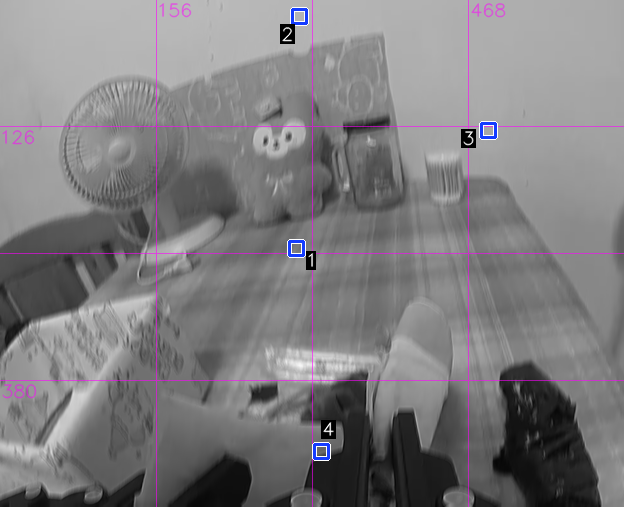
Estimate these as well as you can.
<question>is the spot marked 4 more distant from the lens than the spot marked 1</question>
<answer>No</answer>
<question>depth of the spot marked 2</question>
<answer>It's about 59.7 cm away.</answer>
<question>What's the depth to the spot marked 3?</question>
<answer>About 62.0 cm from the camera.</answer>
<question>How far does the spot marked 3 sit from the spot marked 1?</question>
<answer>Somewhere around 39.5 cm.</answer>
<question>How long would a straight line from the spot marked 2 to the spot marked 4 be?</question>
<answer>roughly 68.1 cm</answer>
